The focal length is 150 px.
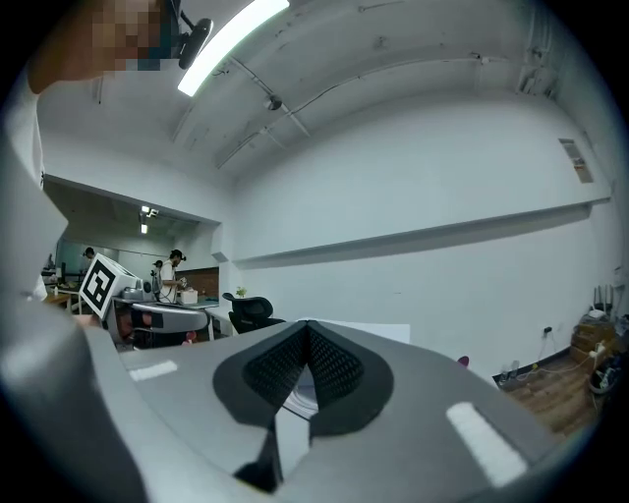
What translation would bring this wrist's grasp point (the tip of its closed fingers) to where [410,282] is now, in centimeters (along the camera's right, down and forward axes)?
(83.3, 23.2, 100.2)

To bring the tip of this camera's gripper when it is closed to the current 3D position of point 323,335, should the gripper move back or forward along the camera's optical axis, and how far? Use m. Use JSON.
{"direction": "back", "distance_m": 0.022}

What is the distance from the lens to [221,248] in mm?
2206

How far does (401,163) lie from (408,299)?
3.919 feet

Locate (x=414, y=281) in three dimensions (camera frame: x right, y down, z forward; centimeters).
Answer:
(85.6, 27.6, 109.4)

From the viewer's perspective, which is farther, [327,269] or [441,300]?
[327,269]

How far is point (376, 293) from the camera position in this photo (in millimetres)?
1243

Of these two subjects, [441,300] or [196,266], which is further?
[196,266]

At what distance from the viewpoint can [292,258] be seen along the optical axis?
178.7 cm

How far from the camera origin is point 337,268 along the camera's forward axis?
1.470 meters

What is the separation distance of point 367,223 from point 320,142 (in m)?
1.228

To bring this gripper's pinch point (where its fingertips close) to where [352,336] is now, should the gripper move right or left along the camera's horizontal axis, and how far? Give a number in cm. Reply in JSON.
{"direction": "right", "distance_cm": 3.1}

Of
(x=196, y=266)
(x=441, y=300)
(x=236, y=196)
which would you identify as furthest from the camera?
(x=196, y=266)

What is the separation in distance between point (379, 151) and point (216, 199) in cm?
255.0

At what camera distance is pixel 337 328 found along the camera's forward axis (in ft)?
0.311

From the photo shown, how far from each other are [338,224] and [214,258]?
257.2 centimetres

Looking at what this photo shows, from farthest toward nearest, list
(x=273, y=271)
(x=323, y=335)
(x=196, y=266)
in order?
(x=196, y=266) → (x=273, y=271) → (x=323, y=335)

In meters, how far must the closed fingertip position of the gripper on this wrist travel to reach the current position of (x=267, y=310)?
0.798

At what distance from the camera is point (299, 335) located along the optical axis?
3.70 inches

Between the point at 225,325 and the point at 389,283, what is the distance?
1787 mm

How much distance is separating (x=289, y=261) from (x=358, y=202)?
1.048 m

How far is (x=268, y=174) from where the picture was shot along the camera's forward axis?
2064 mm

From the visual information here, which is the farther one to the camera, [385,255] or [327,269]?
[327,269]

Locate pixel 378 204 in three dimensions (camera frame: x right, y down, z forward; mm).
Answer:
(573, -381, 1194)

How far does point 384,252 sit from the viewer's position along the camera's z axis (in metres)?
1.253

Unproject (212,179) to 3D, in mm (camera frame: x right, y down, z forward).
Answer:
(-1767, -1233, 2200)

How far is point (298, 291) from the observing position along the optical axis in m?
1.688
